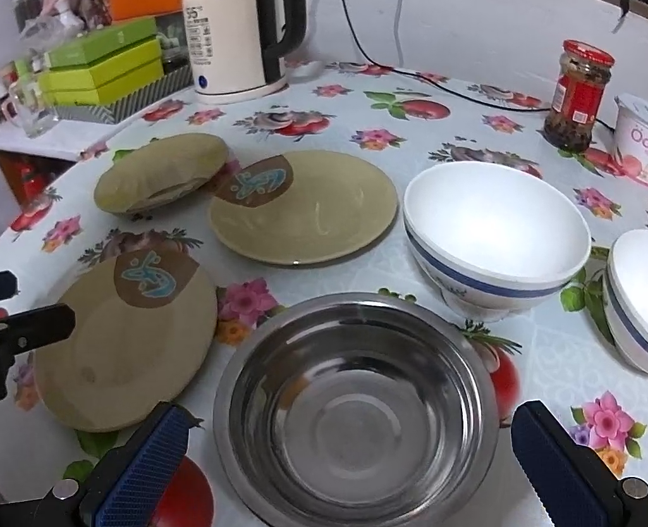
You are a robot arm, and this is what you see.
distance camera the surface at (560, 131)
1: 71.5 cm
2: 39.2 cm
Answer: 2
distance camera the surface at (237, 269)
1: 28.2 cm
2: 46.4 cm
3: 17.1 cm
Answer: 1
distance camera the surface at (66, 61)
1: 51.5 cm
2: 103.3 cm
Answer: 1
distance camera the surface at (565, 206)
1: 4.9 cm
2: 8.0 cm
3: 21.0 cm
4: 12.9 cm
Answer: 3
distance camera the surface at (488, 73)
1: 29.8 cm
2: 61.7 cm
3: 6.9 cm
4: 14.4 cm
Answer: 2
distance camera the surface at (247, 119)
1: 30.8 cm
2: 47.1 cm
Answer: 2
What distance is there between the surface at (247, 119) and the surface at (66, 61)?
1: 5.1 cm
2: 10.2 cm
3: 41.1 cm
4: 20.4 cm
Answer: 3
